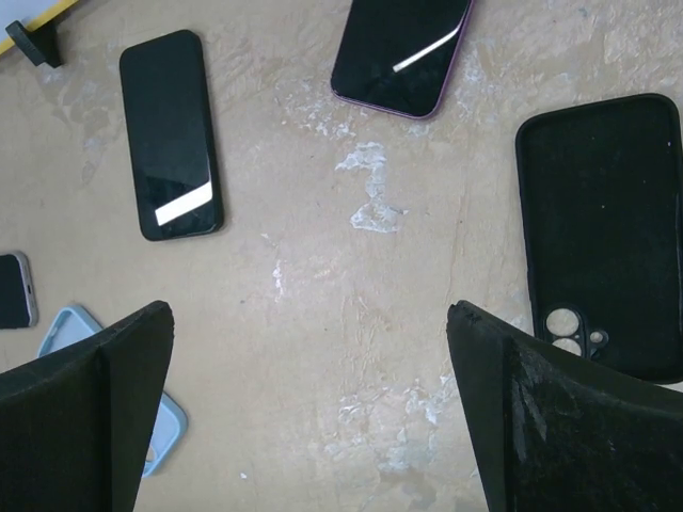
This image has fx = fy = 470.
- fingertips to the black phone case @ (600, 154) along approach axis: 117 mm
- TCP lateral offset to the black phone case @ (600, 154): Right: 154 mm
